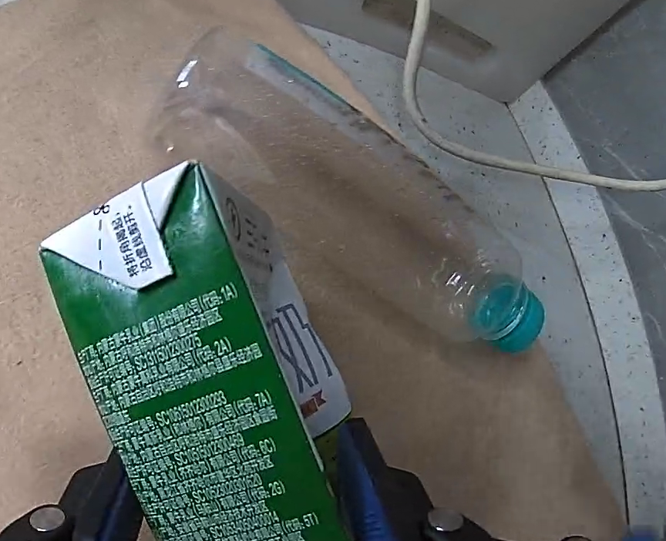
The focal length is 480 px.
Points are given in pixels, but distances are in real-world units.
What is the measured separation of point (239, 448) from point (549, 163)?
0.408m

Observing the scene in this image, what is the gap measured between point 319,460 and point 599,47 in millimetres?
439

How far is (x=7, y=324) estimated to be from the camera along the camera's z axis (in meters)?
0.115

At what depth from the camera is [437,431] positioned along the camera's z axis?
19.5cm

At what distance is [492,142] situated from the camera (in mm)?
371

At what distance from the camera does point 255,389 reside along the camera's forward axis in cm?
8.3

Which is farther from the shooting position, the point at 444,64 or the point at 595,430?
the point at 444,64

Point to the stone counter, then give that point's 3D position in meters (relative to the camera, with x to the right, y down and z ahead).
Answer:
(610, 285), at (0.240, 0.007, 0.357)

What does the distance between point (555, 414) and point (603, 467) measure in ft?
0.397

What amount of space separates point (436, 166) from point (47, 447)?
0.267 m

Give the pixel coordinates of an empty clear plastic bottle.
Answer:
(317, 185)

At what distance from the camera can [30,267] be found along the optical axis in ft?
0.411

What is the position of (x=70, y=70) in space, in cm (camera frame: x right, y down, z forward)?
(-10.0, -8.3, 15.8)

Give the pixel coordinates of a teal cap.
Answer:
(510, 316)

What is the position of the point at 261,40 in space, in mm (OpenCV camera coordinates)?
(-32, -118, 221)

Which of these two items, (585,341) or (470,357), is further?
(585,341)

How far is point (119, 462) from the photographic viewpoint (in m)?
0.085

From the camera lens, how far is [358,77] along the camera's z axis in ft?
0.961

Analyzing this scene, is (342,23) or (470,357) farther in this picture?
(342,23)

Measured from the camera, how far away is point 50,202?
0.447 feet
